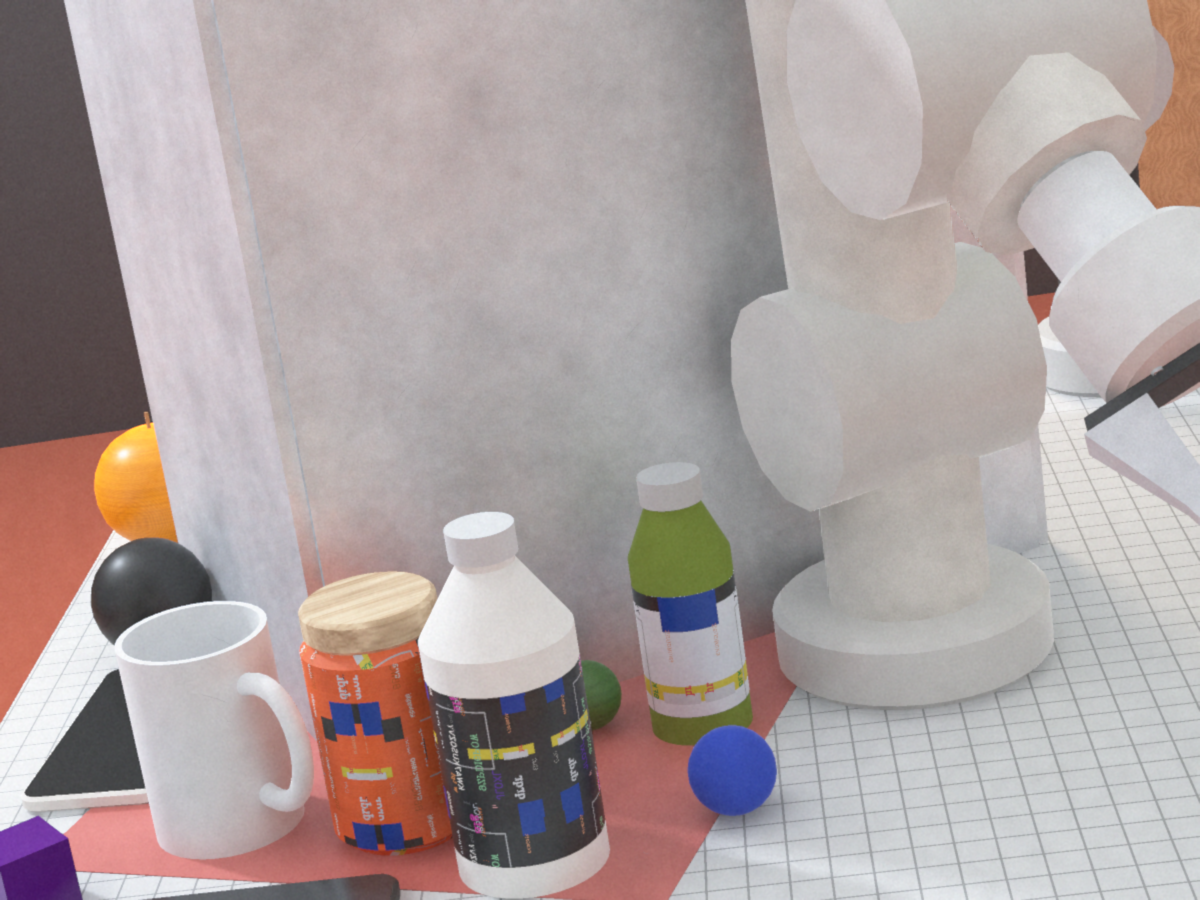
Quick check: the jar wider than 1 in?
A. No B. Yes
B
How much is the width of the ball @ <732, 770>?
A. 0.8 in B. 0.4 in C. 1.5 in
C
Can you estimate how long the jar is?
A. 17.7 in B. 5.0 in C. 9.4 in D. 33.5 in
B
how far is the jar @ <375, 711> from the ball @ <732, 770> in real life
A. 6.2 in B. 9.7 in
A
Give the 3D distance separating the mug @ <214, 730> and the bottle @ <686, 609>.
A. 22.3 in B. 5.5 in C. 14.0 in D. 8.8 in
D
